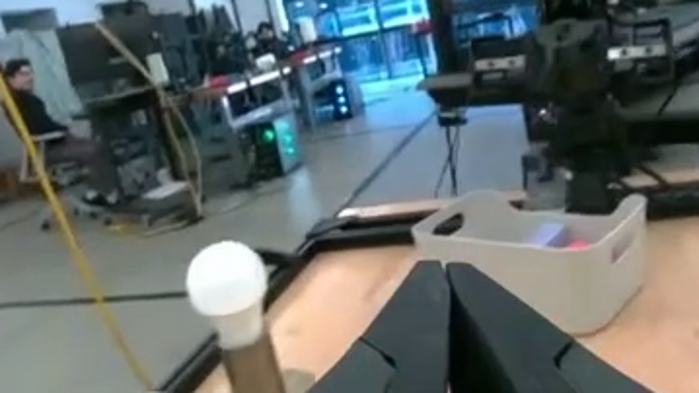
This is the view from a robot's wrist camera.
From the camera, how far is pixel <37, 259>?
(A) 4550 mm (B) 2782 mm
A

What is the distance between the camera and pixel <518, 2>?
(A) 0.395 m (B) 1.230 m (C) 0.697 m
B

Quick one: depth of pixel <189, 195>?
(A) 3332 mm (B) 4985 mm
B

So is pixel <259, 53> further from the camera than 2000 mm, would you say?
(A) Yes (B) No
A

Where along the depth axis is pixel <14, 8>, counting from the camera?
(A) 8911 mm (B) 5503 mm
B

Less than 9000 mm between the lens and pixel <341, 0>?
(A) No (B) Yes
B

